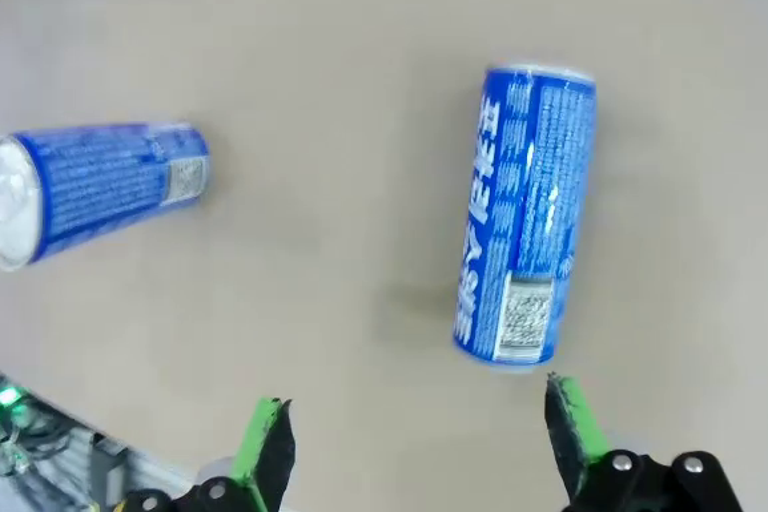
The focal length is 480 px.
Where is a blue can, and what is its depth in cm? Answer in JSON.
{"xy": [537, 109], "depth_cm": 18.3}
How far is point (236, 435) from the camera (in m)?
0.303
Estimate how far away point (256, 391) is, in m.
0.291
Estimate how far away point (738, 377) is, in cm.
26.1
